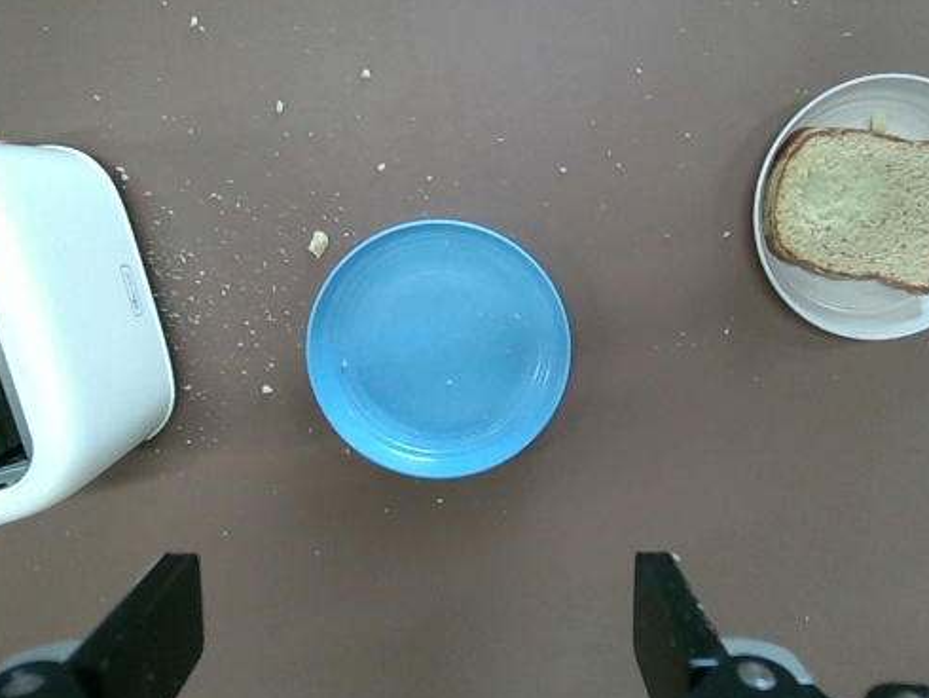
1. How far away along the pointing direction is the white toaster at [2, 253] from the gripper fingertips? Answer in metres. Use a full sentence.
The remaining forward travel before the fingers are even with the white toaster at [2, 253] is 0.240 m.
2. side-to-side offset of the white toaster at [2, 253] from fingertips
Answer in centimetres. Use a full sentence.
Seen from the wrist camera, the white toaster at [2, 253] is offset from the fingertips by 24.4 cm to the left.
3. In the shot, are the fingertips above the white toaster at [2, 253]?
No.
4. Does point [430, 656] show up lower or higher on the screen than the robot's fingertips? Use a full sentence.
In the picture, point [430, 656] appears lower than the robot's fingertips.
